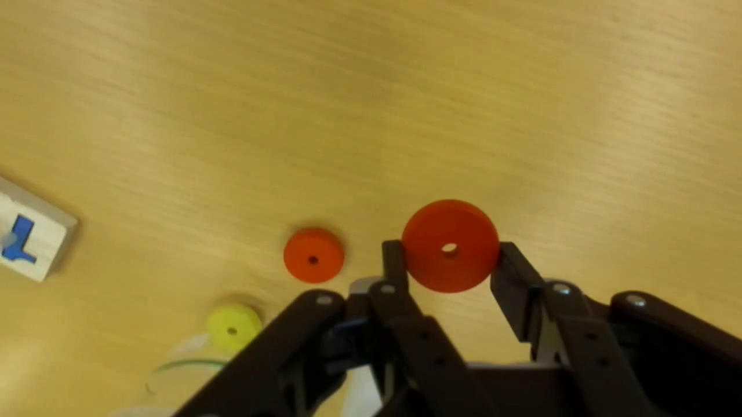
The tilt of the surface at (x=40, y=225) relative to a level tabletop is 1 deg.
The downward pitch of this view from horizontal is 62 deg.
